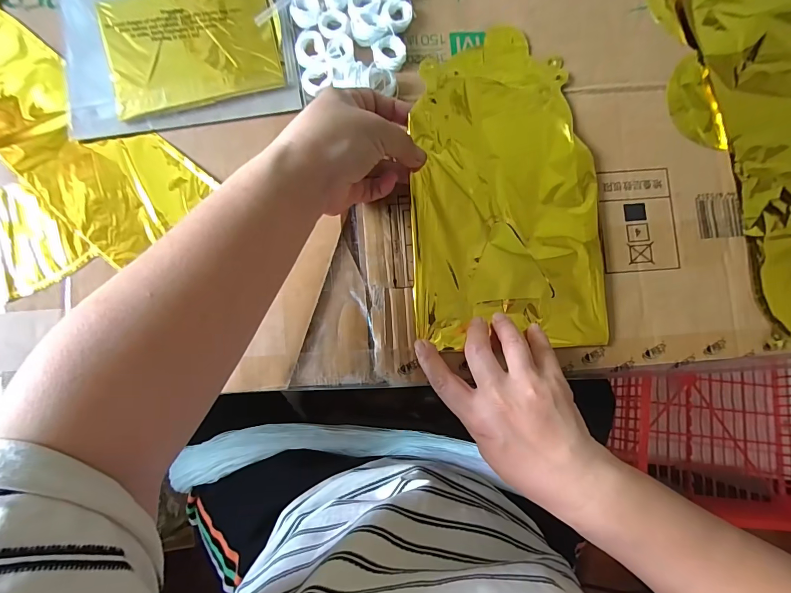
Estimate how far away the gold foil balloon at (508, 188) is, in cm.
31.6
